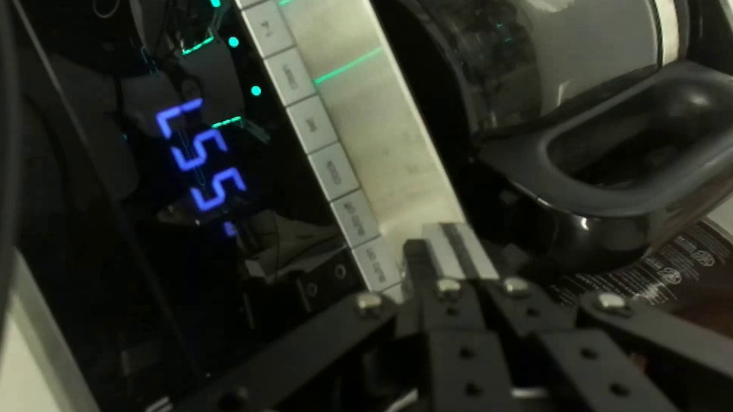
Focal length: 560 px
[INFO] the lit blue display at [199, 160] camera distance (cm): 16.1
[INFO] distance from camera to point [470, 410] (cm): 8.4
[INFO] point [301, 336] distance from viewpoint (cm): 10.8
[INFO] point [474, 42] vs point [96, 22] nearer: point [96, 22]
